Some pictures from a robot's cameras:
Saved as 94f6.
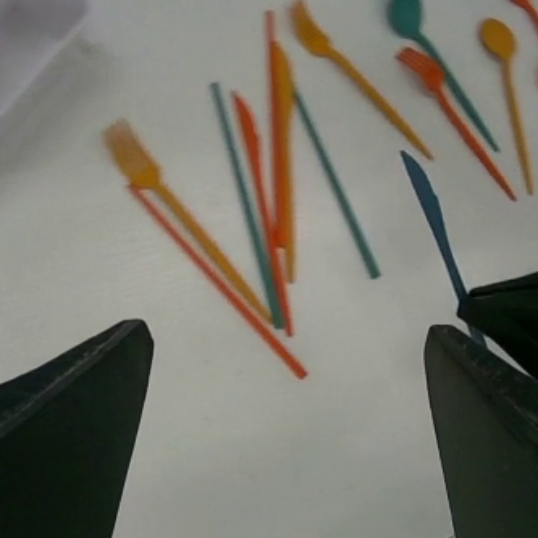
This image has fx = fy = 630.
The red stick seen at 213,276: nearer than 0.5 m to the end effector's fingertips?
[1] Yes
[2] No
[1]

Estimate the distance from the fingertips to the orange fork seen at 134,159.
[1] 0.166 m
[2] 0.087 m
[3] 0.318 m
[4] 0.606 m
[3]

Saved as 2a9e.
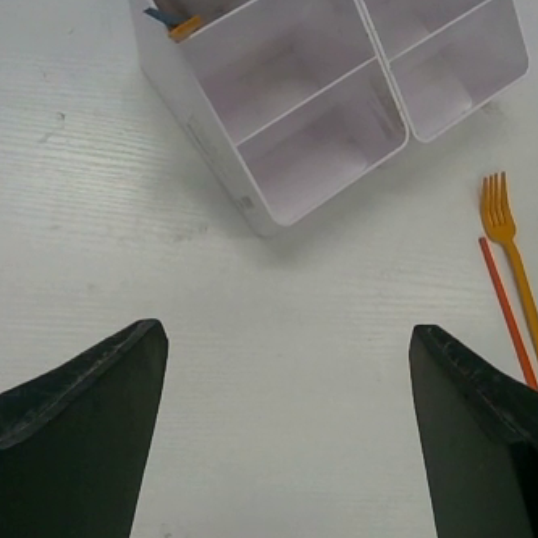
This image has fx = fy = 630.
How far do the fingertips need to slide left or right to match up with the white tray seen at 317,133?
Right 0.009 m.

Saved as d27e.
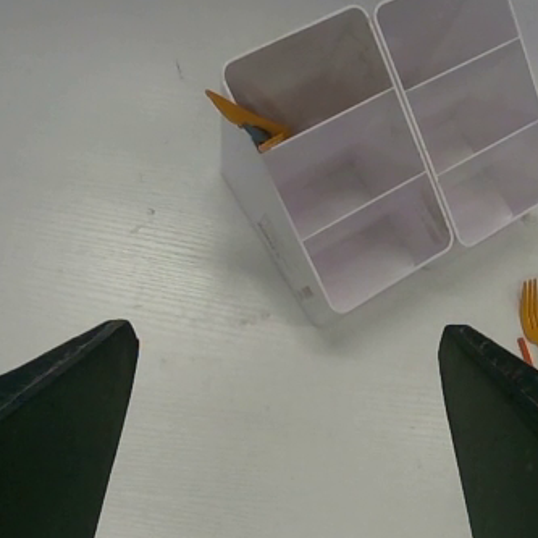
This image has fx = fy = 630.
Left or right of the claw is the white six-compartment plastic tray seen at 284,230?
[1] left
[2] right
[1]

